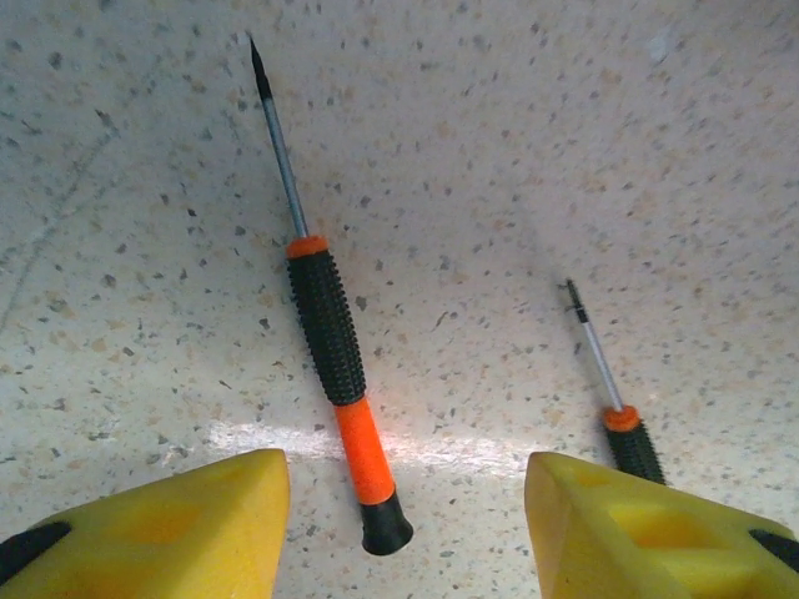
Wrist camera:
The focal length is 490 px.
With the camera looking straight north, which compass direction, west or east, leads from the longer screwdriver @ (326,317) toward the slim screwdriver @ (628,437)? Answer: east
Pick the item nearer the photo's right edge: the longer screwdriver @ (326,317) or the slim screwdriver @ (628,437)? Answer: the slim screwdriver
